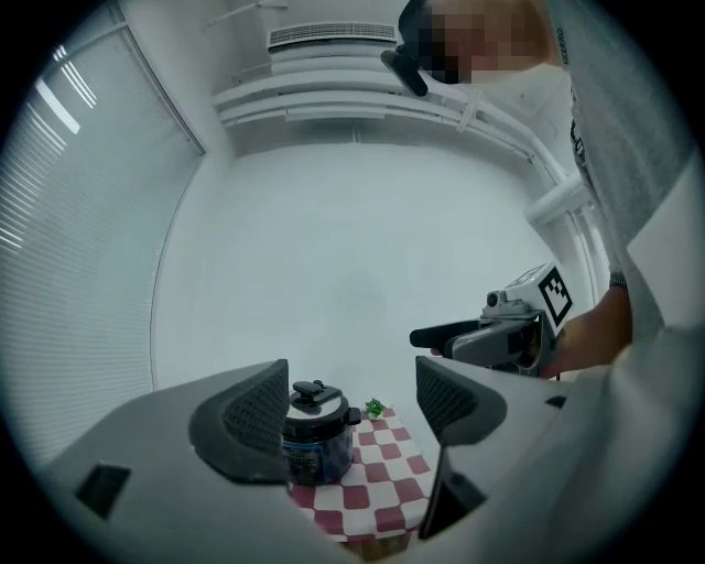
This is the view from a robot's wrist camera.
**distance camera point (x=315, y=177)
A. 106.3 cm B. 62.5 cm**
A. 106.3 cm

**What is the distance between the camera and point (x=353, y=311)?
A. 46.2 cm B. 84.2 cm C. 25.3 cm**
B. 84.2 cm

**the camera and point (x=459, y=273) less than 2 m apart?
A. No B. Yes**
B. Yes

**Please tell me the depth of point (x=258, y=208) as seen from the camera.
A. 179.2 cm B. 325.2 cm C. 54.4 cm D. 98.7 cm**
D. 98.7 cm

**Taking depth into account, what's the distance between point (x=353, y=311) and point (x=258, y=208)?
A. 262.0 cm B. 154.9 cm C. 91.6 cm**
C. 91.6 cm

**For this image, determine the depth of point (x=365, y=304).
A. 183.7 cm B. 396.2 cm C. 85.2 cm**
C. 85.2 cm

